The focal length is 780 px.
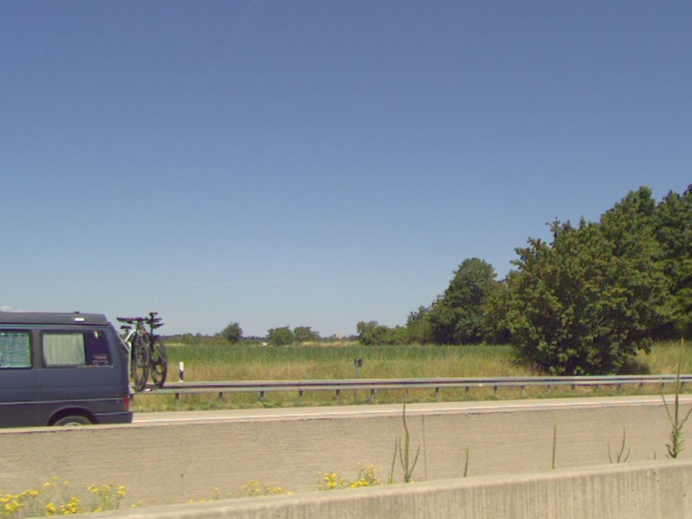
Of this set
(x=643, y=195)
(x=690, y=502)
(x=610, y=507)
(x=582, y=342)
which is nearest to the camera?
(x=610, y=507)

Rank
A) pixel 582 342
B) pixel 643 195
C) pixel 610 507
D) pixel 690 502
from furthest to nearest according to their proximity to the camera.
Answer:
pixel 643 195
pixel 582 342
pixel 690 502
pixel 610 507

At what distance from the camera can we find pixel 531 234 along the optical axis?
38890 millimetres

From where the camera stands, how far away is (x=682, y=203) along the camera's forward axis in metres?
71.3

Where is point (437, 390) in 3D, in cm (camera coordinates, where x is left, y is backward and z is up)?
(-311, -2655, -433)

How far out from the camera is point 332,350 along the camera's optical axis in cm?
3758

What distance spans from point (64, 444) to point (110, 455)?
282 mm

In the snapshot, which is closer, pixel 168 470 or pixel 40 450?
pixel 40 450

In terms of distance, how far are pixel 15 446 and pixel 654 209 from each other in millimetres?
76068

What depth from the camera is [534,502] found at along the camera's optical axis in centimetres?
350

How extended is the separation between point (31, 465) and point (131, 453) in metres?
0.59

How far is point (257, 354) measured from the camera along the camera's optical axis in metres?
12.4

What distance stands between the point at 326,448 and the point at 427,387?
2204 cm

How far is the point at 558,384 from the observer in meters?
30.1

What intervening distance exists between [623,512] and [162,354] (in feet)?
15.8

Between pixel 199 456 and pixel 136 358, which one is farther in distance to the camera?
pixel 136 358

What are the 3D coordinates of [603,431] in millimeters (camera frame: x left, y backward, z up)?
(-2320, -6996, -1491)

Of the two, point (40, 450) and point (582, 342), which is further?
point (582, 342)

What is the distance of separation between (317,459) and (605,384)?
27992 millimetres

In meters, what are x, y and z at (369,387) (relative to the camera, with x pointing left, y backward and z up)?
(-0.87, -29.58, -4.72)

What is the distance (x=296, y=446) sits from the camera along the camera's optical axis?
5389 millimetres

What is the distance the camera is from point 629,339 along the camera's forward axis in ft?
128

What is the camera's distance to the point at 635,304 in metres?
39.0
